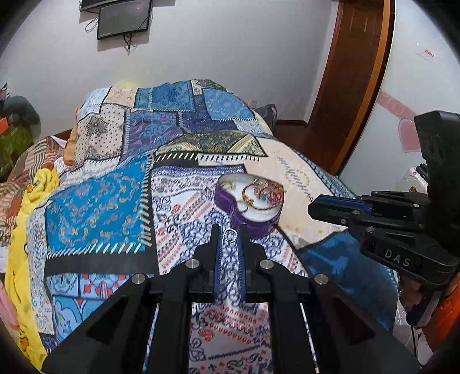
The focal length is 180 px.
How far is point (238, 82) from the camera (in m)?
1.448
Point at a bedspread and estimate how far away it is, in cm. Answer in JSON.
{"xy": [114, 201], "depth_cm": 22.7}
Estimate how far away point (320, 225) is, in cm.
24.3
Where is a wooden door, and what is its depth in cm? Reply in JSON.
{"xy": [353, 72], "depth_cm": 118.7}
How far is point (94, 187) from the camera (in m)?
0.229
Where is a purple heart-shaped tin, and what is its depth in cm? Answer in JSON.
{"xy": [260, 221], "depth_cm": 19.8}
